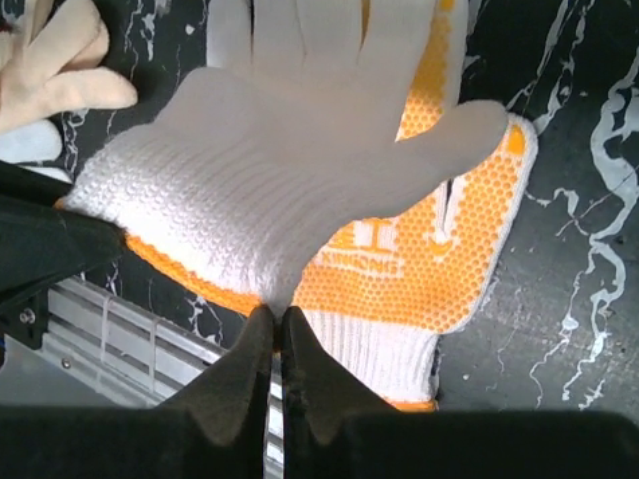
The point at column 153, row 362 is how far from the camera?
(1) 12.4 centimeters
(2) 68.4 centimeters
(3) 38.8 centimeters
(4) 22.0 centimeters
Answer: (3)
Estimate the camera's range to the point at column 387, row 55.
(1) 23.8 centimeters
(2) 16.2 centimeters
Answer: (1)
Estimate the distance between the camera and the point at column 8, row 86.
(1) 34.3 centimeters
(2) 15.8 centimeters
Answer: (1)
Estimate depth: the point at column 4, row 62.
(1) 115.2 centimeters
(2) 61.4 centimeters
(3) 32.7 centimeters
(4) 17.5 centimeters
Answer: (3)
Find the distance between the point at column 317, row 215 and the camera.
(1) 15.6 centimeters
(2) 7.6 centimeters
Answer: (1)
Is the point at column 202, row 214 farther from the camera than the point at column 520, row 98?
(1) No
(2) Yes
Answer: (1)
How much distance lies between the point at column 4, row 62 and the point at column 317, row 215, point to point?
(1) 16.9 centimeters
(2) 48.5 centimeters
(3) 28.6 centimeters
Answer: (3)
